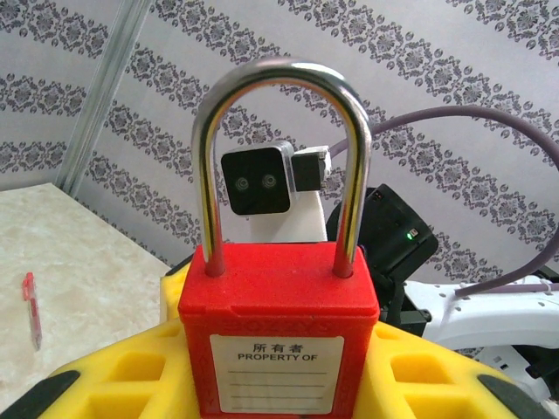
Would you say pixel <293, 22> lies more than 88 centimetres from where the camera is? Return a boolean. False
Pixel <293, 22> to pixel <50, 216>, how far? Approx. 61.6 centimetres.
Can you tell how far pixel <18, 250> is from the camera? Approx. 57.4 centimetres.
Depth of pixel <536, 276> from the viewer? Approx. 38.0 centimetres.
How far is pixel <93, 206> from where the picture was taken? Approx. 84.1 centimetres.
I need the actual distance from pixel <18, 250> to pixel <536, 276>, not the on-screen one. Approx. 75.1 centimetres.
From this vantage point, how far off is pixel <53, 284>? Approx. 55.5 centimetres.
Determine the distance from pixel <382, 280> to pixel <53, 284>. Approx. 52.9 centimetres.
